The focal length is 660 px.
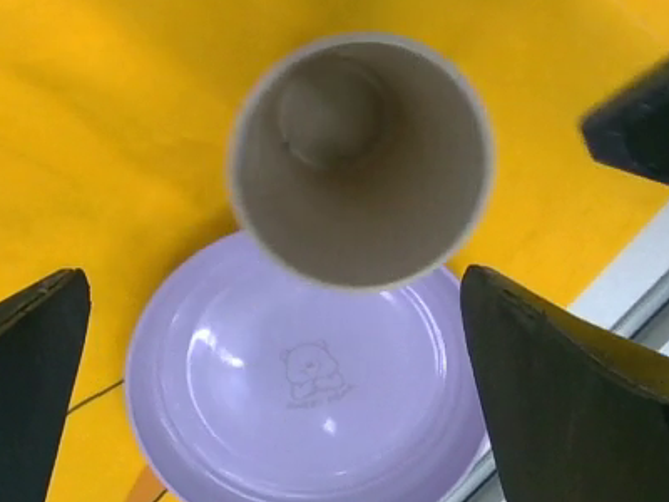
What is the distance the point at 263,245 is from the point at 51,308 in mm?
102

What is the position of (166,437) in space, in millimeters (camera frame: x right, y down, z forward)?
(-95, 105, 369)

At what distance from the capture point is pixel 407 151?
0.297 meters

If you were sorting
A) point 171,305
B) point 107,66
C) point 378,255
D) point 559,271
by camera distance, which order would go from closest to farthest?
point 378,255 → point 107,66 → point 171,305 → point 559,271

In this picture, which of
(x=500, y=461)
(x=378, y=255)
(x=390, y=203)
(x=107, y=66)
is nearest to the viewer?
(x=500, y=461)

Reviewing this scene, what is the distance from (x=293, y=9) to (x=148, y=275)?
0.531 ft

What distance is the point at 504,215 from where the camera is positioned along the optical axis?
1.169 ft

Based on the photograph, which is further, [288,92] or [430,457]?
[430,457]

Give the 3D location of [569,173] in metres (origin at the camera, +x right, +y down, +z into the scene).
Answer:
(0.122, -0.041, 0.351)

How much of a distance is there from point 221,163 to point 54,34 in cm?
10.7

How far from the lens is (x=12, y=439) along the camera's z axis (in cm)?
10.5

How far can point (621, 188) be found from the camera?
0.355 meters

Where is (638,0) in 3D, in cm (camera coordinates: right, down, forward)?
(14.7, -12.2, 32.3)

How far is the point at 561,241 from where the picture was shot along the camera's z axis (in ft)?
1.192

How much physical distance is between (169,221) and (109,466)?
0.161 meters

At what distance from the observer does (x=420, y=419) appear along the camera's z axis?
1.283 ft

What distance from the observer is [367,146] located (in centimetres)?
33.0

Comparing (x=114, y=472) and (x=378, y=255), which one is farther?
(x=114, y=472)

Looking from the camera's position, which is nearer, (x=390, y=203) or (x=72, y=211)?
(x=390, y=203)

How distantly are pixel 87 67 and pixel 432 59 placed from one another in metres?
0.194

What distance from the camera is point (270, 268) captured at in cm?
35.1

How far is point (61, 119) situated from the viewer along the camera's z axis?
324mm
